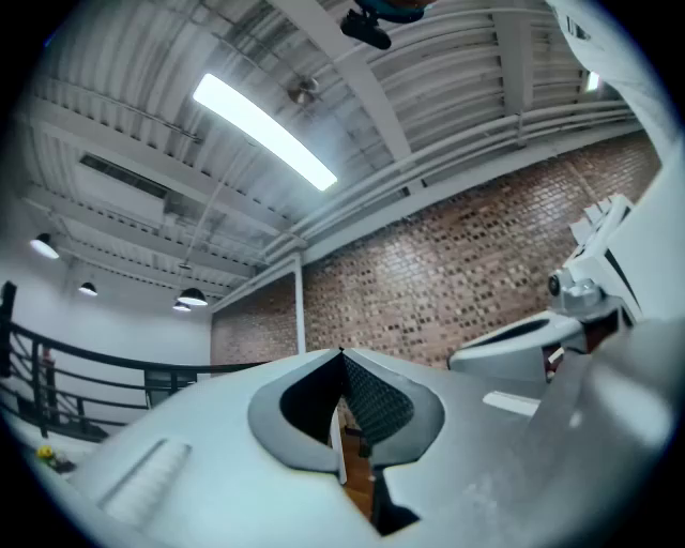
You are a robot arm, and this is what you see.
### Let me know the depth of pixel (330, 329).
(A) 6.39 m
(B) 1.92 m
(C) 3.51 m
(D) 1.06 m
B

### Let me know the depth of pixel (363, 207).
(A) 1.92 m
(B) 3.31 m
A

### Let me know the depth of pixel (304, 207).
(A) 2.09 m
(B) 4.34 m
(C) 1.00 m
A

